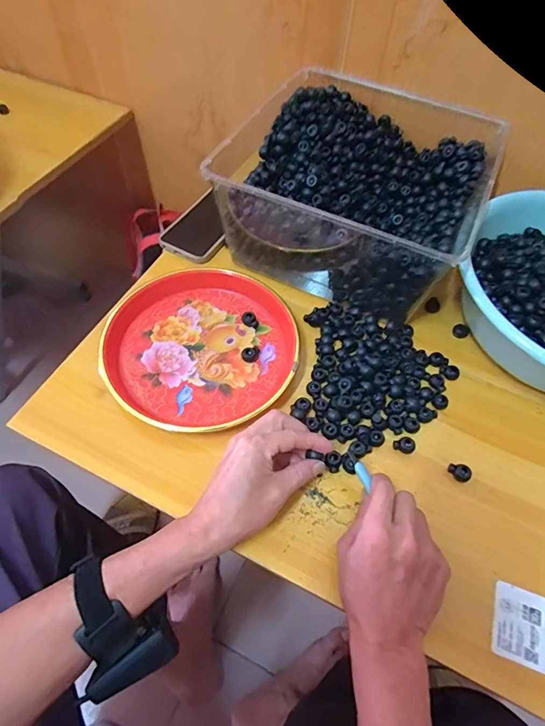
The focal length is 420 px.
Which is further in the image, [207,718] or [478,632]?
[207,718]

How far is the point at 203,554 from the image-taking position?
0.339 meters

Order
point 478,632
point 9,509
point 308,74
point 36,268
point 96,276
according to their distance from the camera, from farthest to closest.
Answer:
point 96,276 → point 36,268 → point 308,74 → point 9,509 → point 478,632

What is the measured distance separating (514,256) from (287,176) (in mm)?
294

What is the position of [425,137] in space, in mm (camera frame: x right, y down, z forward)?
(205, -301, 560)

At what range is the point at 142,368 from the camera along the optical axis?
0.483 meters

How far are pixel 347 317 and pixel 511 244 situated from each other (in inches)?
9.04

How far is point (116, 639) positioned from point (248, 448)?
174mm

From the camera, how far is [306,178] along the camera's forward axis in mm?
533

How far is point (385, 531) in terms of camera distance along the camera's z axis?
1.106ft

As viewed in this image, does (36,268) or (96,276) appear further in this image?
(96,276)

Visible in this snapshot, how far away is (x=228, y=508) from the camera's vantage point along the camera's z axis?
350 millimetres

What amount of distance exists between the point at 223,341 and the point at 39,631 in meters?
0.318

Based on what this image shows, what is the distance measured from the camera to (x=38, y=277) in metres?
0.956

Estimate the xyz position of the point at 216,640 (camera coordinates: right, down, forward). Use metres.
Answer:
(-0.101, 0.503, 0.761)

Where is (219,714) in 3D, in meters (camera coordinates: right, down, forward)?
(-0.089, 0.582, 0.695)

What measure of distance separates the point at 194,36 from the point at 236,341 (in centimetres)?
45.5

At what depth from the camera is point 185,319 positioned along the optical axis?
0.518 m

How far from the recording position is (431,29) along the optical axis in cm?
48.2

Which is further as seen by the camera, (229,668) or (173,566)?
(229,668)

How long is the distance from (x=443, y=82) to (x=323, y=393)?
410 millimetres

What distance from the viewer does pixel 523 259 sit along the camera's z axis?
501 millimetres

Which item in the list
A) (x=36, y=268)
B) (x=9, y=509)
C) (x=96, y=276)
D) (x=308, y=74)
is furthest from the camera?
(x=96, y=276)
